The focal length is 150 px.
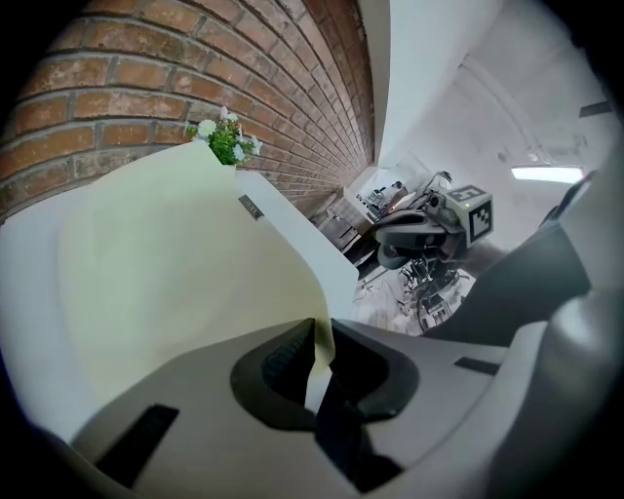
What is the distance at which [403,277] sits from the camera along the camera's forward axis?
3.359 meters

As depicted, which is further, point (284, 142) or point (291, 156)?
point (291, 156)

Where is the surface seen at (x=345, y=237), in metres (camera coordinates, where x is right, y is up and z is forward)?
(0.566, 0.216, 2.646)

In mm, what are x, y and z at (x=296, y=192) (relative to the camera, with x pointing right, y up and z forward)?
(-140, 445, 1105)

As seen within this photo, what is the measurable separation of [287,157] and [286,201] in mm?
287

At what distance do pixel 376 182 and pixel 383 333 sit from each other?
382.4 cm

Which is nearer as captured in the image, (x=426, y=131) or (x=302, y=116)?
(x=302, y=116)

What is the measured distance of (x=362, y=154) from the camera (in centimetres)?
156.3

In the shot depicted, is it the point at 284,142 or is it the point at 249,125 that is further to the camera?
the point at 284,142

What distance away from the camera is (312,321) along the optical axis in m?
0.099

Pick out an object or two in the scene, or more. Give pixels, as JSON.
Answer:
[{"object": "cover", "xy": [167, 264]}]

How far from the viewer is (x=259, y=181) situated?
1.728ft

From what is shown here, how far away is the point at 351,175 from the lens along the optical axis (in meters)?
2.100

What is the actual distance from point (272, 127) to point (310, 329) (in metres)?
0.625

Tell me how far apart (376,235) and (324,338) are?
0.177 m

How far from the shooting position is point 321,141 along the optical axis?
750mm

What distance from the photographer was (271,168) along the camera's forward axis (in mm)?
634

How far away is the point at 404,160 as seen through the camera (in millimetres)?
2426
